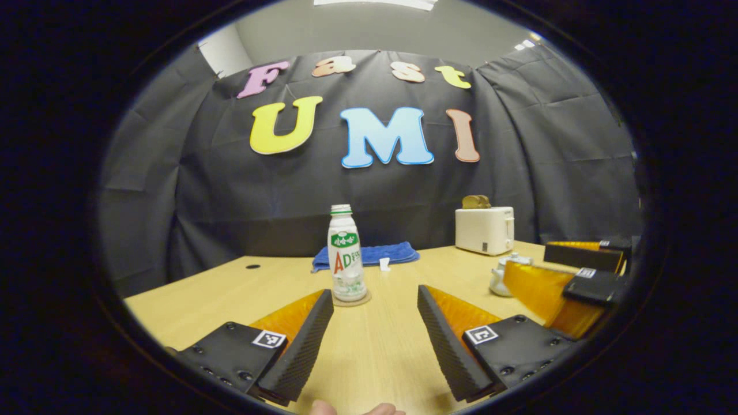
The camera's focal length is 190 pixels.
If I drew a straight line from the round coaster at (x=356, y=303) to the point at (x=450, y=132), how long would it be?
roughly 32.8 inches
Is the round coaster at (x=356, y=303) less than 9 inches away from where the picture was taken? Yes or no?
no
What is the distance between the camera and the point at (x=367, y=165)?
roughly 27.1 inches
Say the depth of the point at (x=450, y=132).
roughly 28.2 inches
